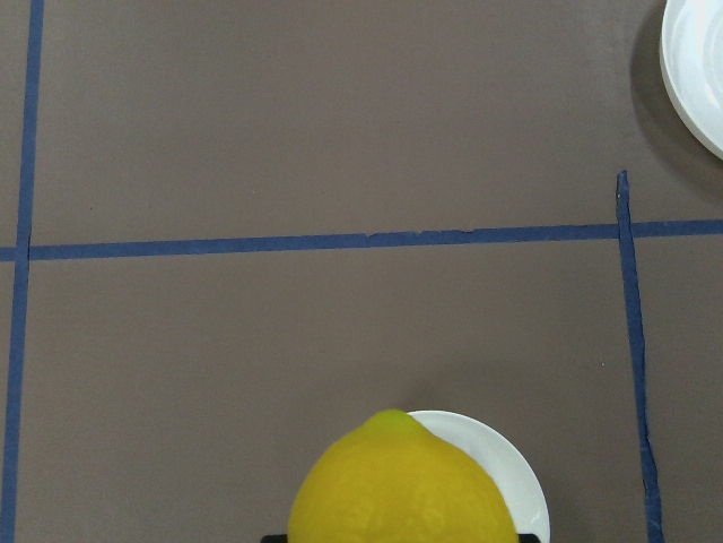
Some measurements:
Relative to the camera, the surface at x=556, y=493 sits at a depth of 12.7 inches.
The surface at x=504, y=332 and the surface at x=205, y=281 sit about 7.9 inches from each other.
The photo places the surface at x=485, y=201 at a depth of 13.8 inches.
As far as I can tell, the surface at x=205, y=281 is 13.9 inches from the camera.
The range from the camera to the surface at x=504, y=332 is 13.3 inches.
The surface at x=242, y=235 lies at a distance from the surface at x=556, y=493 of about 10.2 inches.
